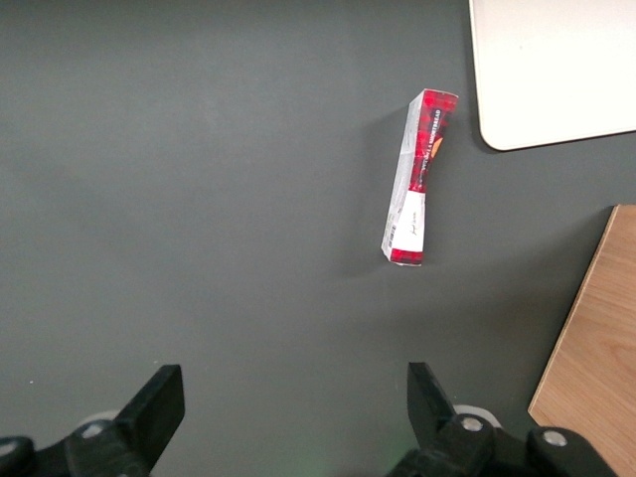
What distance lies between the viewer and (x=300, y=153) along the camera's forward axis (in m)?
0.561

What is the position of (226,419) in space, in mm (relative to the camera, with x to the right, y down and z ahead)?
(-157, 291, 634)

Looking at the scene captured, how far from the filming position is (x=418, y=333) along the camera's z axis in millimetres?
605

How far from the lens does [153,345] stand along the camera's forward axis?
61.3cm

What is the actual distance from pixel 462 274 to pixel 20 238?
2.222 feet

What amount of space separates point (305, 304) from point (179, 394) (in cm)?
45.3

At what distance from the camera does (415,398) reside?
13.5 centimetres

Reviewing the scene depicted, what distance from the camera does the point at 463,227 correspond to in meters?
0.577

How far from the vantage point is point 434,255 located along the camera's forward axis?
0.584 metres

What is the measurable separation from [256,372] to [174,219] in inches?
10.77

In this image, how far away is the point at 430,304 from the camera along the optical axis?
0.597 m

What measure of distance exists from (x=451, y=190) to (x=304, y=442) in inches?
18.57

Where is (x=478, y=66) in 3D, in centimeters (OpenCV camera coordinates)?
(22.2, -25.0, 53.8)

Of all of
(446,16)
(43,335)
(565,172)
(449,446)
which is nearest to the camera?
(449,446)

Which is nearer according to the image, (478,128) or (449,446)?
(449,446)

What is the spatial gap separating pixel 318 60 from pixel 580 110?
15.00 inches

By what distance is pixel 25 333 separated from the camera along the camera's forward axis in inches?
24.05

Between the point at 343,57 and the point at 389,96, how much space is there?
85 mm

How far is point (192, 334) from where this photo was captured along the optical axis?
0.610m

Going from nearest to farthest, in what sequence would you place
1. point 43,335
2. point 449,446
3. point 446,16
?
point 449,446 → point 446,16 → point 43,335

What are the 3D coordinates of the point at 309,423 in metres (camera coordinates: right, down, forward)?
(-0.019, 0.298, 0.634)

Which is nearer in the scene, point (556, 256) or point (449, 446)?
point (449, 446)

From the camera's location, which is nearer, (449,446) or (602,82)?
(449,446)
